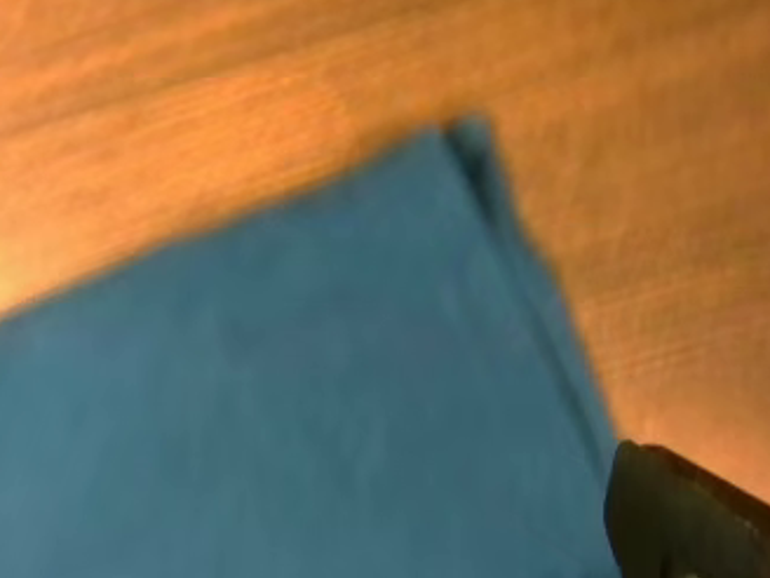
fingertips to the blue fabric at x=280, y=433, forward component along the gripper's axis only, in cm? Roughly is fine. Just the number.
13
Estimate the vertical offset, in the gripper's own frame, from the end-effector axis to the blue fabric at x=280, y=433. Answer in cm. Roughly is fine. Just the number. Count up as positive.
-11
